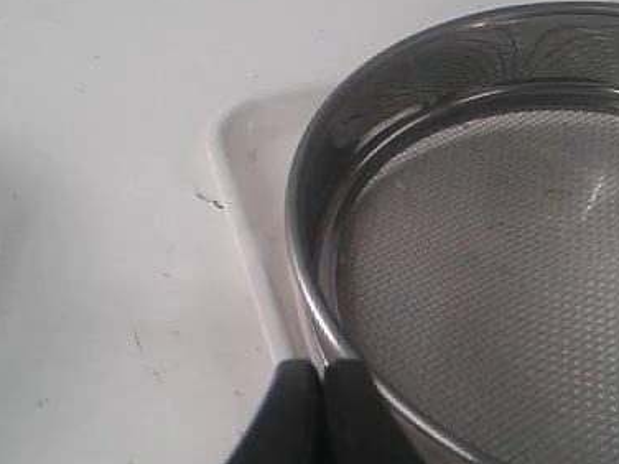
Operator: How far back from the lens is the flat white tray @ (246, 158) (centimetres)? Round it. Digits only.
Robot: 34
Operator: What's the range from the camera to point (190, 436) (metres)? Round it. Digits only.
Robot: 0.26
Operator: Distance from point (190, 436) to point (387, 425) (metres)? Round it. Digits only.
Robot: 0.17
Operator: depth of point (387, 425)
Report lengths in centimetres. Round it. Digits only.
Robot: 10
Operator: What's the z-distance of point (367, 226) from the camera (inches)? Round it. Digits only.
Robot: 12
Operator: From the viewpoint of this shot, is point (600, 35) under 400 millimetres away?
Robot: Yep.
